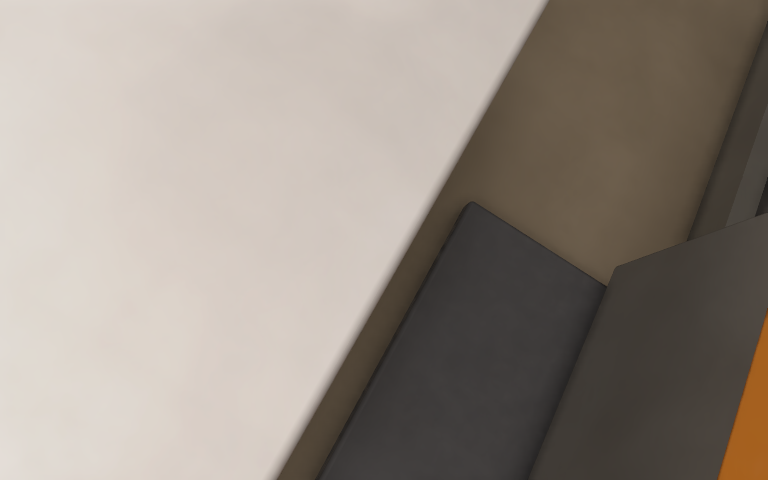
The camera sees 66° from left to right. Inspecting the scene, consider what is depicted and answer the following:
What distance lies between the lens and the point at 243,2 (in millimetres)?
453

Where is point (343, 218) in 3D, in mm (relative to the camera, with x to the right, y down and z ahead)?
(-29, -15, 426)

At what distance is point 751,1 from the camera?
1711 mm

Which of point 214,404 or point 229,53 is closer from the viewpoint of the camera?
point 214,404

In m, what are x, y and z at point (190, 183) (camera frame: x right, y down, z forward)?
(-0.133, -0.039, 0.406)

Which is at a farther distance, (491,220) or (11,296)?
(491,220)

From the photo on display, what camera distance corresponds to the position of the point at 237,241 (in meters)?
0.40

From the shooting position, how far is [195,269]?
39.2 centimetres

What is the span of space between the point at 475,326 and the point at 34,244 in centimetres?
92.6

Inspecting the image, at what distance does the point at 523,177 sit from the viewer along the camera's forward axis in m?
1.37

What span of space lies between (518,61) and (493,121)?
0.613 ft

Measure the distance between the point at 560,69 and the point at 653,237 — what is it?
0.47 metres

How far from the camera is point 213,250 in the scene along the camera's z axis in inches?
15.67

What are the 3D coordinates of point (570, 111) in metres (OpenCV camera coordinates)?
(0.457, -0.315, 1.449)

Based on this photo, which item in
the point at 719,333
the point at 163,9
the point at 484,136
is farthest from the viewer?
the point at 484,136

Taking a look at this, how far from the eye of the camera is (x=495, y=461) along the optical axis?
3.695ft

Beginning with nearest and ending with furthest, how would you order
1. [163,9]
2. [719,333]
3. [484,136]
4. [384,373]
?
[163,9] → [719,333] → [384,373] → [484,136]

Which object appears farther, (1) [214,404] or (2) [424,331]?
(2) [424,331]

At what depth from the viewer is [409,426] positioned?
1.10m

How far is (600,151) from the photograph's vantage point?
1.44m

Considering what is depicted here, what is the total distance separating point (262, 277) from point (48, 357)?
0.446 ft

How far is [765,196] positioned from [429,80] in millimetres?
1254

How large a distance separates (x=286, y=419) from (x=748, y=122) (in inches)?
60.14
